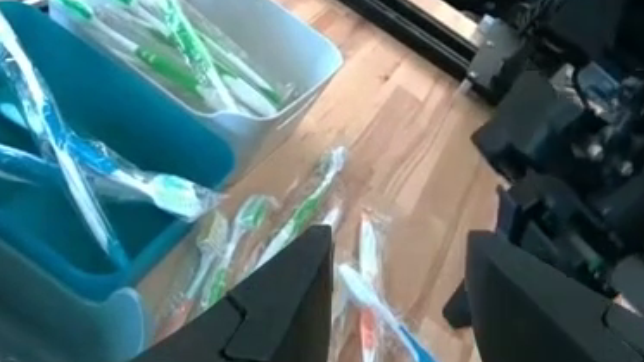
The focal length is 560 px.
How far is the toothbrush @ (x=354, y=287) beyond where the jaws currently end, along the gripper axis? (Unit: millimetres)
233 millimetres
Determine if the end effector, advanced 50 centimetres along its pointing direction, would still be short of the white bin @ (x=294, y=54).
no
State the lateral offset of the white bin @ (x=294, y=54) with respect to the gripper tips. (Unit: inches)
left 2.2 inches
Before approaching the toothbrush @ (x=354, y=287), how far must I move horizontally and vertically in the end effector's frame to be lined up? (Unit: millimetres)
left 7 millimetres / down 153 millimetres
